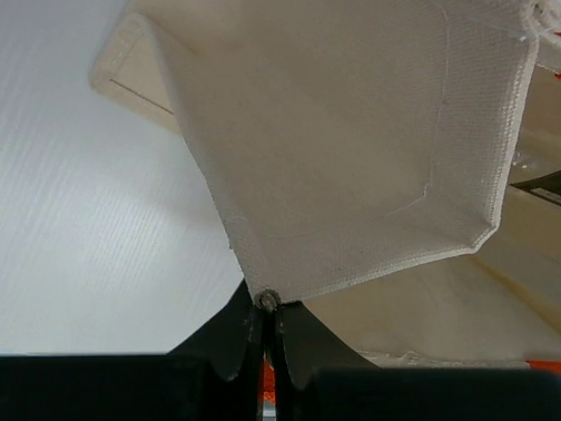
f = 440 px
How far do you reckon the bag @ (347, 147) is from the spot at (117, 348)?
Approx. 271 mm.
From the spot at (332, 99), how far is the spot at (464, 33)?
Approx. 69 mm.
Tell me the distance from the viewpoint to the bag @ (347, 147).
Approx. 164 mm.
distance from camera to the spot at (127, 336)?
Approx. 342 mm.
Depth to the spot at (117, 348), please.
Approx. 340 mm.
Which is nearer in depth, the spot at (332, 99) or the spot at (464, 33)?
The spot at (464, 33).
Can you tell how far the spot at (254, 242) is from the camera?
Approx. 123 mm.
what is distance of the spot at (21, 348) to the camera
Approx. 297 mm.
